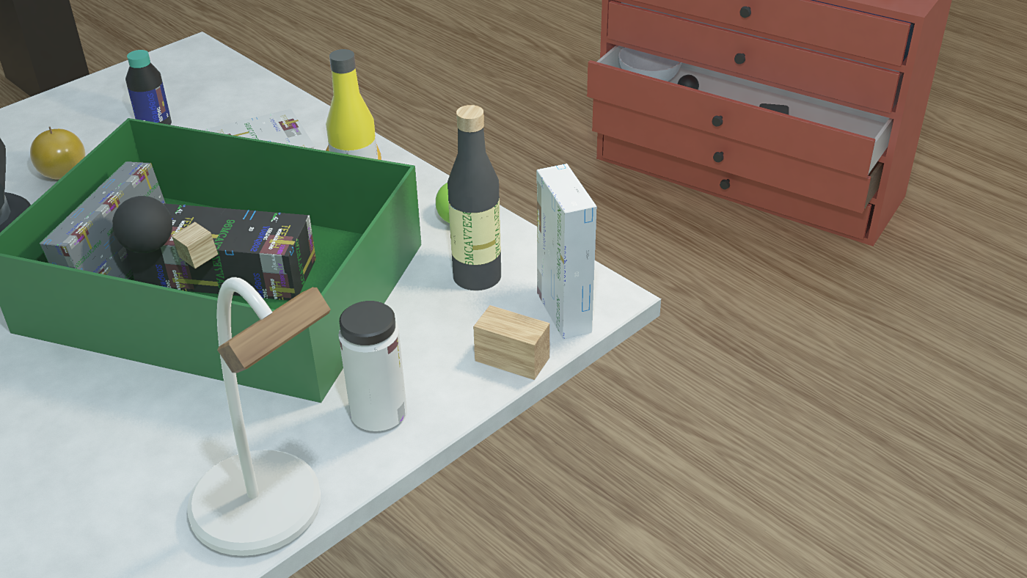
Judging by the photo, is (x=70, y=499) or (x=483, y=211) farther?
(x=483, y=211)

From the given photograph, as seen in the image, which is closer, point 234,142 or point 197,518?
point 197,518

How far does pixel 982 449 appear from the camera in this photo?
7.974 feet

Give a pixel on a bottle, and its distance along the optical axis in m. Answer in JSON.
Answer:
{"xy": [474, 207], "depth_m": 1.332}

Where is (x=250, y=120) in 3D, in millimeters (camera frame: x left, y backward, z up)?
(387, -1708, 248)

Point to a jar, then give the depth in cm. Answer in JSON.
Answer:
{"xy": [373, 365], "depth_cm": 116.2}

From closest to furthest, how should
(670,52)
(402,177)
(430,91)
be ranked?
(402,177) → (670,52) → (430,91)

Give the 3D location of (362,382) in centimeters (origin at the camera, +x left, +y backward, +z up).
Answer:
(15.4, -117.7, -9.5)

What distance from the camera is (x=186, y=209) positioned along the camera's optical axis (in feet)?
4.682

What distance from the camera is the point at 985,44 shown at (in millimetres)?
3831

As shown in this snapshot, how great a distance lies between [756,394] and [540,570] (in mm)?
678

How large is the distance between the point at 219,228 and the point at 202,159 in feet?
0.505

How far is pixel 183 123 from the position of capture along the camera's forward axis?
1727mm

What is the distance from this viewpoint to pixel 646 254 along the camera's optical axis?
2.970 metres

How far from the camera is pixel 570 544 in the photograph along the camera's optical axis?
225.3cm

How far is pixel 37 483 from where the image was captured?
1179mm

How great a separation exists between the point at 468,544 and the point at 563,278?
3.632 ft

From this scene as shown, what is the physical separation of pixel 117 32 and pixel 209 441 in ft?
10.313

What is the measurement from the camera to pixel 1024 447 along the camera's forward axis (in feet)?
7.979
